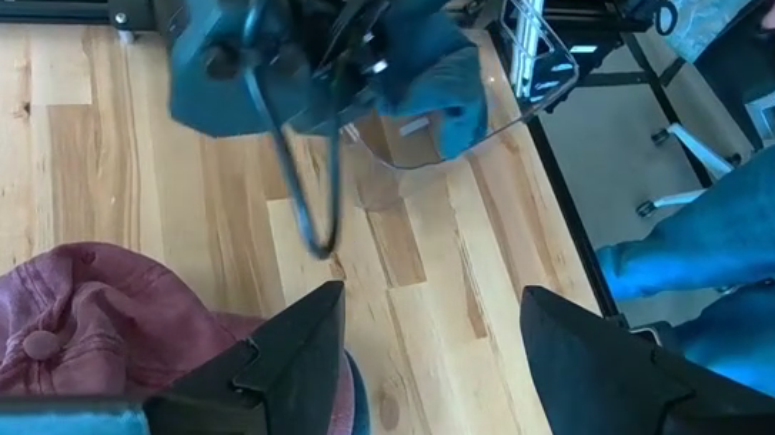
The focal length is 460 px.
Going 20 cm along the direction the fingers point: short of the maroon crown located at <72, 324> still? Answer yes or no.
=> no
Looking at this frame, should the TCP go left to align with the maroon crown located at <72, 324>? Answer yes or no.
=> yes
